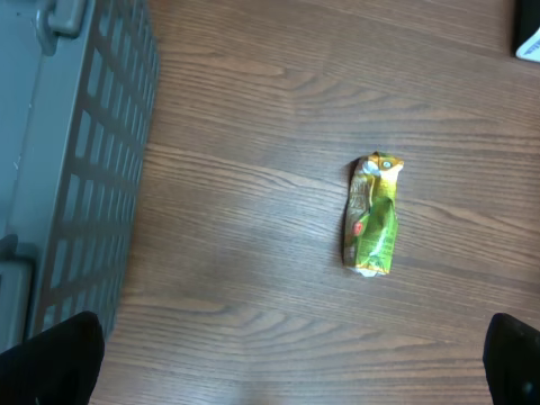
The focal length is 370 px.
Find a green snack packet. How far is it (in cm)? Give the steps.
Pixel: (370, 215)
Endpoints: (366, 276), (377, 151)
Apparent span = sqrt((377 - 366)^2 + (276 - 151)^2) = 125 px
True span: about 13.7 cm
Distance from the camera = focal length * true span / apparent span = 370 * 13.7 / 125 = 40.6 cm
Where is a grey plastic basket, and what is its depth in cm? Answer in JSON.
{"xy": [41, 96], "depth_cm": 17.4}
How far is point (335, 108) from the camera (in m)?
0.440
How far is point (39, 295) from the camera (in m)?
0.169
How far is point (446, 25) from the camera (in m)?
0.464
